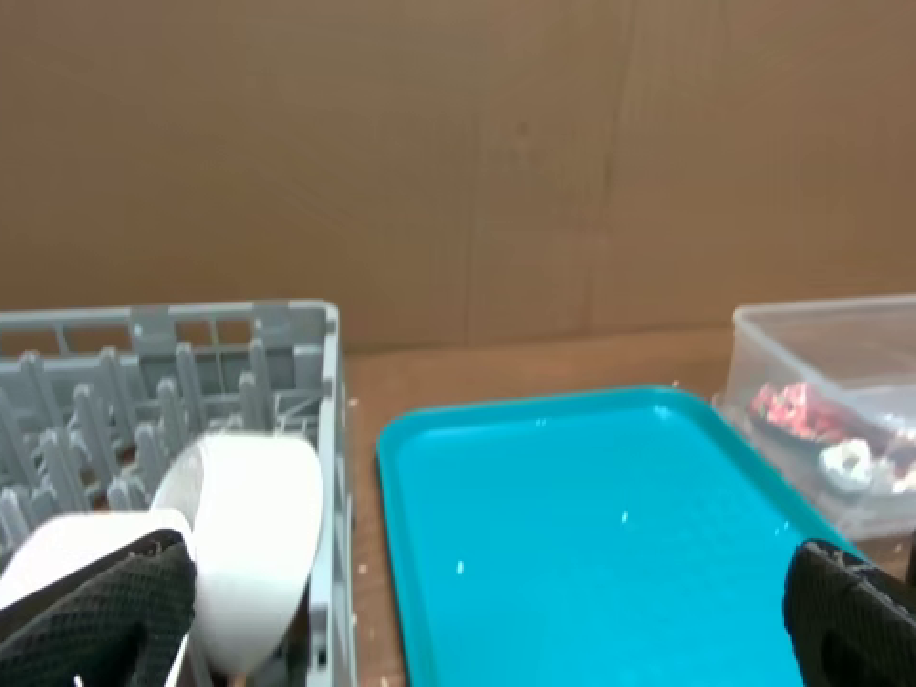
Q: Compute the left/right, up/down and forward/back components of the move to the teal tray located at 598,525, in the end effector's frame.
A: Right by 7.6 cm, down by 23.9 cm, forward by 27.1 cm.
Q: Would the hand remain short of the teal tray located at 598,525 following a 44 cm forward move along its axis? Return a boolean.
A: False
